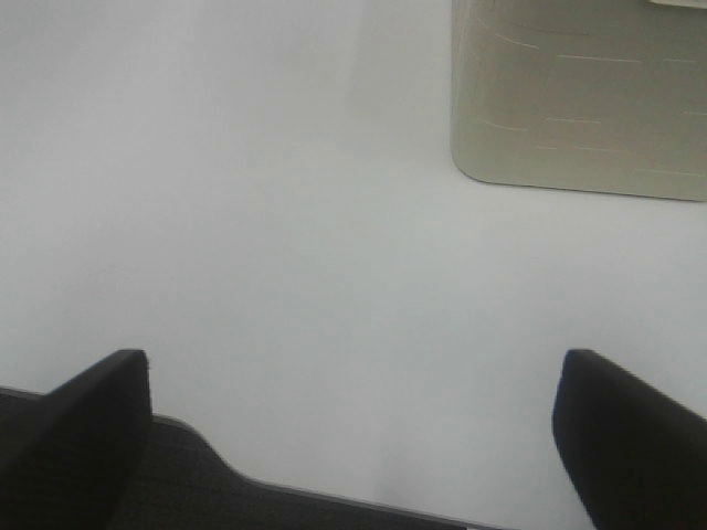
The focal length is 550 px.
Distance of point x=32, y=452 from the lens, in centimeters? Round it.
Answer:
8 cm
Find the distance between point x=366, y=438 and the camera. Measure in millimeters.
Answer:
315 mm
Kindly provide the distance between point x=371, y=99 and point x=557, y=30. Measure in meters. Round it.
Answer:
0.20 m
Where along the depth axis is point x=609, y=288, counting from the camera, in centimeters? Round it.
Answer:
37 cm
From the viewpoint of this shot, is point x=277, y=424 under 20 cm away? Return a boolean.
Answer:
false
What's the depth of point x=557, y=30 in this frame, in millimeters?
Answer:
298 mm
